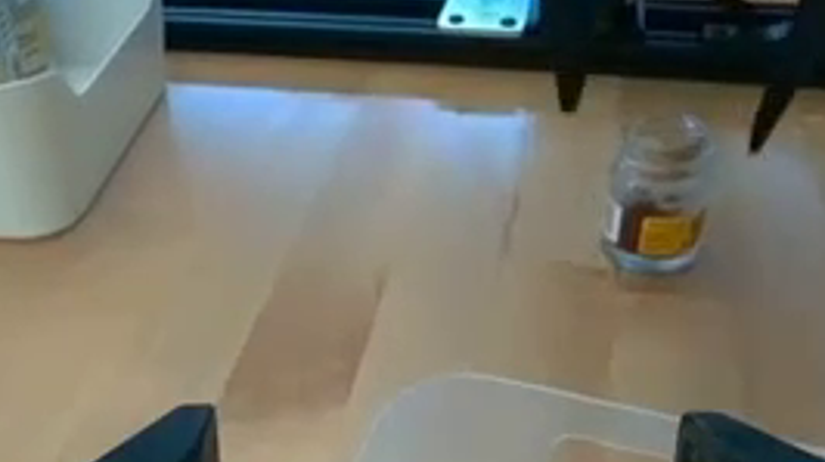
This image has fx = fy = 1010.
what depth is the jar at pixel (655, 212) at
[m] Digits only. 0.407
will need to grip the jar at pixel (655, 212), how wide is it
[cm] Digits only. 3.7
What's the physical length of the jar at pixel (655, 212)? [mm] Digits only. 65
